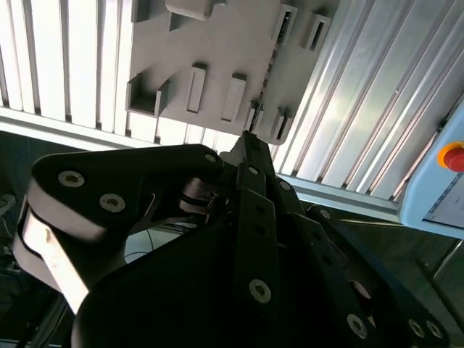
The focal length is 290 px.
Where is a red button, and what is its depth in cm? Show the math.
Location: (453, 159)
Edge pixels: (453, 148), (453, 170)
Size in pixels = 170 - 148 = 22 px
True size ~ 2.6 cm
Depth = focal length * true size / size in pixels = 290 * 2.6 / 22 = 34.3 cm
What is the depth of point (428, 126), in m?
0.370
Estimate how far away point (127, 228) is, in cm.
7.5
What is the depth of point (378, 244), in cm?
143.2
